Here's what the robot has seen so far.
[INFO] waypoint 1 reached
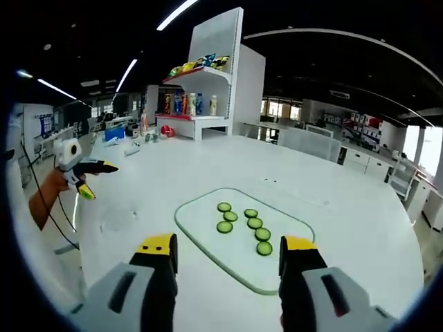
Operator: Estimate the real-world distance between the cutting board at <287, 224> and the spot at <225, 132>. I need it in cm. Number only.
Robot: 119.8
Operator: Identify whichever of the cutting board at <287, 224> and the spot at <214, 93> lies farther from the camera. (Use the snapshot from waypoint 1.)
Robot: spot at <214, 93>
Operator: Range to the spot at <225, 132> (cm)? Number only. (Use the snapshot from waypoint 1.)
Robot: 138.7
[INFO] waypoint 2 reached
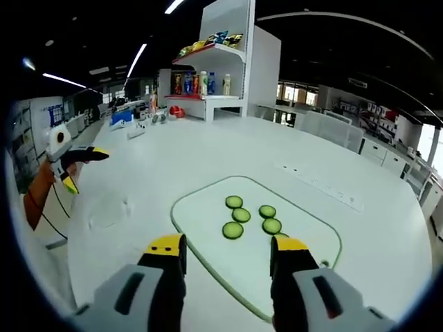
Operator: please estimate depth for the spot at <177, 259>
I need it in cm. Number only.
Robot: 6.0
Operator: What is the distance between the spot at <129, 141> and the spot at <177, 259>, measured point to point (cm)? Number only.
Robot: 69.5
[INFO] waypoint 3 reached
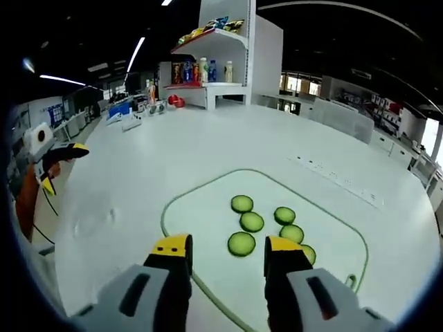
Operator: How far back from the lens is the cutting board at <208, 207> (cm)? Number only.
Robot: 20.7
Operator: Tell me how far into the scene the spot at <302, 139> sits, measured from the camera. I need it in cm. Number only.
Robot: 47.9
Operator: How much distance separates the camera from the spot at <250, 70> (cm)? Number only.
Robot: 89.5
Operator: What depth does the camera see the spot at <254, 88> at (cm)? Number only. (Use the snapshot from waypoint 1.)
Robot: 291.0
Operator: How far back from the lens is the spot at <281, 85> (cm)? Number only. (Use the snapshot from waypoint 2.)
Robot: 512.5
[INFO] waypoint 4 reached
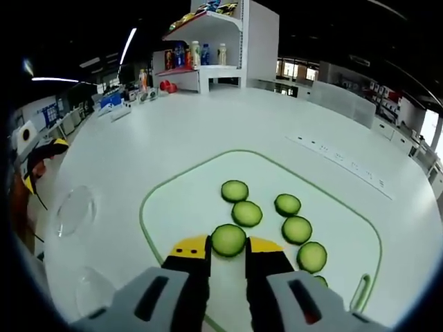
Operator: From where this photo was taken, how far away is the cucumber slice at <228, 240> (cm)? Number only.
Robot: 11.1
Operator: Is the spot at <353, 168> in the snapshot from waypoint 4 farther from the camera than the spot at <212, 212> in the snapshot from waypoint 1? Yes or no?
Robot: No
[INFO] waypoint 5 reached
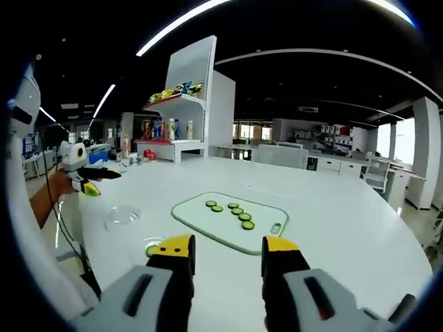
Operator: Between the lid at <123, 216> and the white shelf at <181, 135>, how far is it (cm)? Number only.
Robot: 118.0
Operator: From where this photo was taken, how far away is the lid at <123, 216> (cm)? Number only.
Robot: 30.0
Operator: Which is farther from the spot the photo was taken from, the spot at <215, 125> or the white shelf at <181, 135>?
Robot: spot at <215, 125>
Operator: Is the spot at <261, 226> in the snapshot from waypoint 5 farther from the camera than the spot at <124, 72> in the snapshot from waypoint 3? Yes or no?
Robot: No
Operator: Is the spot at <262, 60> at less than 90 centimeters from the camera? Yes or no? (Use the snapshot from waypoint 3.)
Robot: No
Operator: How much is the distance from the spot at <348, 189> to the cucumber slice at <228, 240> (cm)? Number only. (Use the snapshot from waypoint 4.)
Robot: 21.1
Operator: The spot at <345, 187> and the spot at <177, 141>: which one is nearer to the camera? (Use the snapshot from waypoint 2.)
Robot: spot at <345, 187>
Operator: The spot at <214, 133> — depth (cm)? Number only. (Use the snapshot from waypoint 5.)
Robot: 307.7
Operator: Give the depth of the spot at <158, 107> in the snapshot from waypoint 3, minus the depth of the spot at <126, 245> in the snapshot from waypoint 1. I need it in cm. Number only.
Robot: 59.8
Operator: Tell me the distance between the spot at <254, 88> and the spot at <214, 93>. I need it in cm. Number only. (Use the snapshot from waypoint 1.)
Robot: 217.5
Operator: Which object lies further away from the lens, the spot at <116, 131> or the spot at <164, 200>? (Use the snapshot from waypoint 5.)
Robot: spot at <116, 131>
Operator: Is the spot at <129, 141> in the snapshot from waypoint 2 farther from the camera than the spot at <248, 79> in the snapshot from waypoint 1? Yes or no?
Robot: No
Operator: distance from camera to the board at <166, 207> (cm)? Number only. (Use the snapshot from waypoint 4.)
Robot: 15.4
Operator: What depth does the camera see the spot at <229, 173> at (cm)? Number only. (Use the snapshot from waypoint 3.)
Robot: 28.4
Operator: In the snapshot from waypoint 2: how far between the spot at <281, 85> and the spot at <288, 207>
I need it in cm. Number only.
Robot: 628.1
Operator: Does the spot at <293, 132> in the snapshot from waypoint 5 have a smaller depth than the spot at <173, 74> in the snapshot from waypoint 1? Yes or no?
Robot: No
